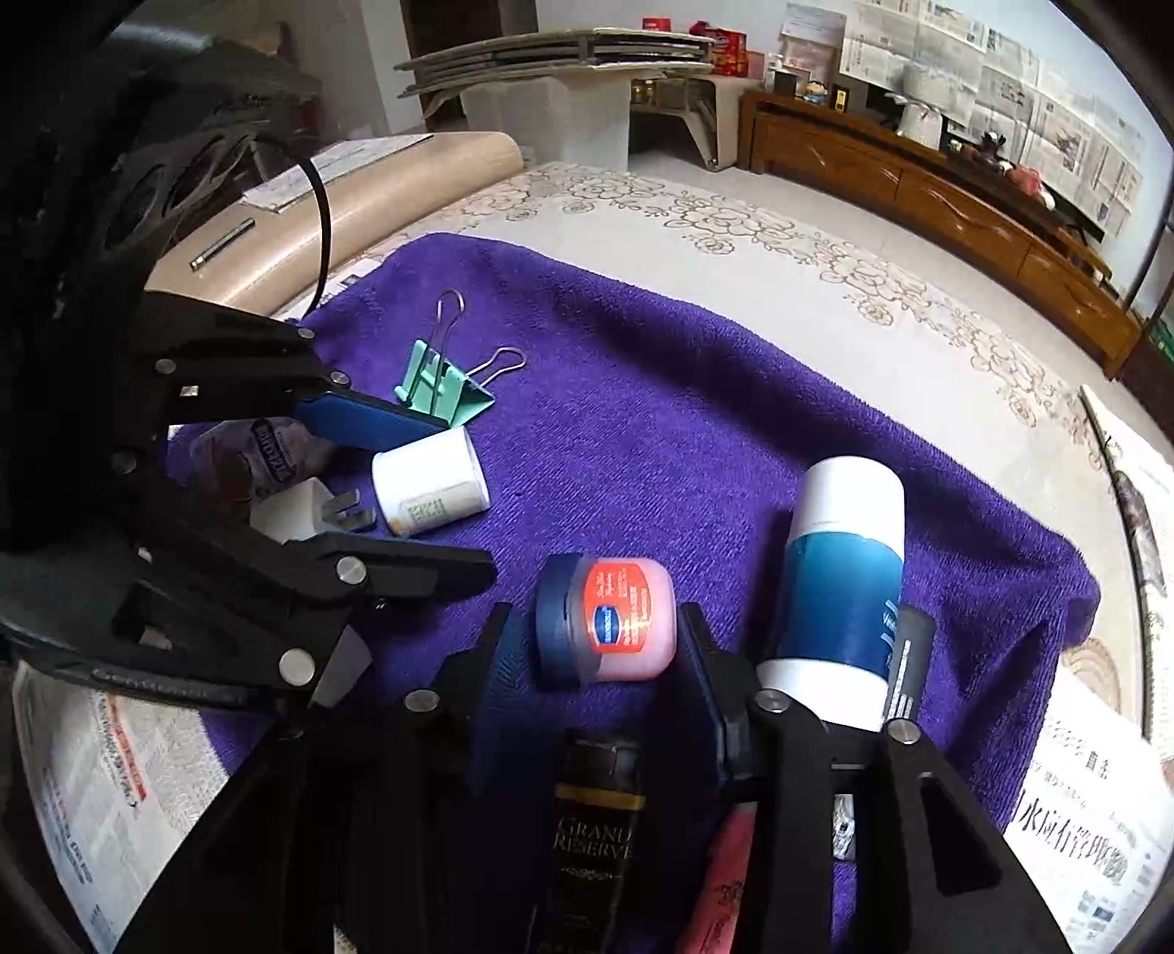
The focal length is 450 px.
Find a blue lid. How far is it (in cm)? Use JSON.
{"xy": [552, 627], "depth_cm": 10.8}
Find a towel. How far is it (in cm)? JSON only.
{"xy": [650, 428], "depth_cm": 16.6}
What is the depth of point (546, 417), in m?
0.171
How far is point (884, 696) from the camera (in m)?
0.085
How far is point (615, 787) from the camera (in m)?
0.095
